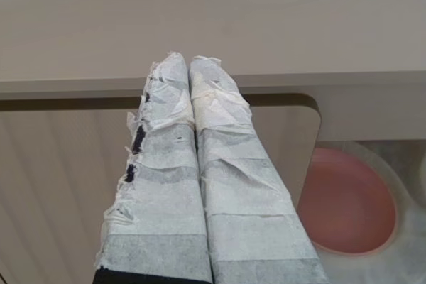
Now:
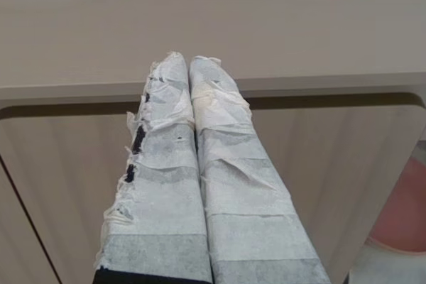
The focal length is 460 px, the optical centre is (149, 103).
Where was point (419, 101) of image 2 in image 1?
[312, 102]
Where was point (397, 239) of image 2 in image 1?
[338, 240]
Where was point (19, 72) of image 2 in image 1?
out of view
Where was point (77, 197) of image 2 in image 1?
out of view
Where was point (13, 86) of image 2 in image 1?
out of view
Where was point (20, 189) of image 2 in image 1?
out of view
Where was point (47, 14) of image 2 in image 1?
out of view
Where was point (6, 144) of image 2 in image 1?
out of view
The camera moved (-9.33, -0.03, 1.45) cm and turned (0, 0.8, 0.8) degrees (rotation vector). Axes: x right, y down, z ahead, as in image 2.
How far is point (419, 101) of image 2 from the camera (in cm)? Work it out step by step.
Same point in image 1: (312, 102)
Lens distortion: small
Without the rotation = (312, 102) rotated by (0, -0.8, -0.8) degrees = (305, 100)
Parallax in x = 305 − 419 = -114 px
Pixels from centre = 305 − 149 = 156 px
Depth = (focal length × move right − pixels from centre × move ahead) ÷ parallax = (460 × (-9.33) − 156 × 1.45) ÷ (-114) = (-4291.8 − 226.2) ÷ (-114) = -4518 ÷ (-114) = 39.6 cm
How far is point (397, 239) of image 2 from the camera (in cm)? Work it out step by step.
Same point in image 1: (338, 240)
Lens distortion: small
Without the rotation = (338, 240) rotated by (0, -0.8, -0.8) degrees = (332, 237)
Parallax in x = 332 − 397 = -65 px
Pixels from centre = 332 − 149 = 183 px
Depth = (focal length × move right − pixels from centre × move ahead) ÷ parallax = (460 × (-9.33) − 183 × 1.45) ÷ (-65) = (-4291.8 − 265.35) ÷ (-65) = -4557.15 ÷ (-65) = 70.1 cm
